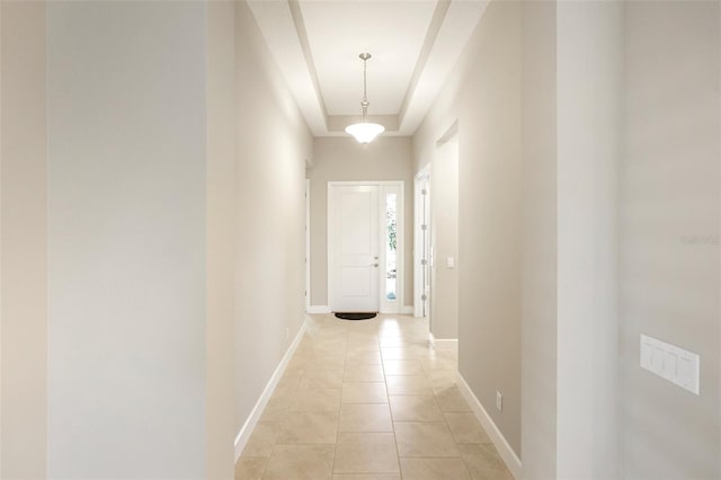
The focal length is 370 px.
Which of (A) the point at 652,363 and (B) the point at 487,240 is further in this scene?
(B) the point at 487,240

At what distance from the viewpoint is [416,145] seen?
562cm

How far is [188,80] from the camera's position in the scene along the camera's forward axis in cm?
141

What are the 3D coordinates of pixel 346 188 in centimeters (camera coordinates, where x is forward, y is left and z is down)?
(623, 24, -87)

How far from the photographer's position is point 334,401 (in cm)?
302

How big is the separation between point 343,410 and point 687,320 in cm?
238

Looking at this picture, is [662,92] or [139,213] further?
[139,213]

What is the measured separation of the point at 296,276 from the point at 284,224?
36.0 inches

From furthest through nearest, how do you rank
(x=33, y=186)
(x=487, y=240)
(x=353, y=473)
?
1. (x=487, y=240)
2. (x=353, y=473)
3. (x=33, y=186)

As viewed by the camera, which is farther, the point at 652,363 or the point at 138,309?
the point at 138,309

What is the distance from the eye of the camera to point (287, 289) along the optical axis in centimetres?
403

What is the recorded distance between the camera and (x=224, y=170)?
1615 millimetres

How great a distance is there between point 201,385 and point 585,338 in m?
1.42

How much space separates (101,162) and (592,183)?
5.89 feet

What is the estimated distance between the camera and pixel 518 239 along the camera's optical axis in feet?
6.86

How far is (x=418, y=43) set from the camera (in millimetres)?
3328

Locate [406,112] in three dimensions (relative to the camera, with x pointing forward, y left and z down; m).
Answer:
(4.79, -0.60, -1.67)

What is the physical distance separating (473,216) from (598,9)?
1.76 m

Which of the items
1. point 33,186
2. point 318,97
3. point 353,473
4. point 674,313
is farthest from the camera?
point 318,97

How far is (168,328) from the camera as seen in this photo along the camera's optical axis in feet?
4.70

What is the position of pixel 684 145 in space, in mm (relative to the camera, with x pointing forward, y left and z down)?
(1029, -908, -264)

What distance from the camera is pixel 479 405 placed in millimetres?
2727

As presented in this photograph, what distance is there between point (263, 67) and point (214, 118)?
1.72 metres
